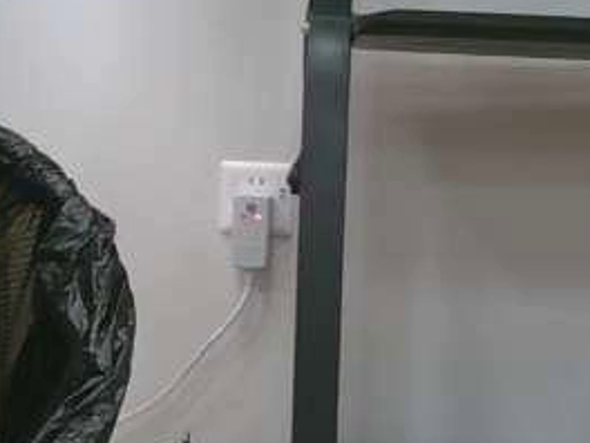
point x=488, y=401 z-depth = 105.6 centimetres.
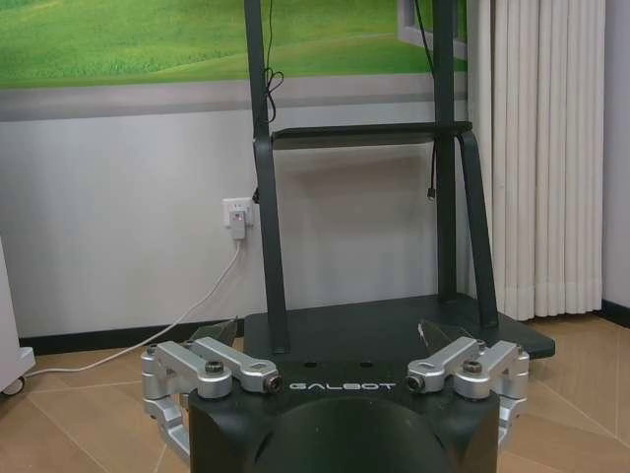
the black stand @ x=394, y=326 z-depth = 100.1 centimetres.
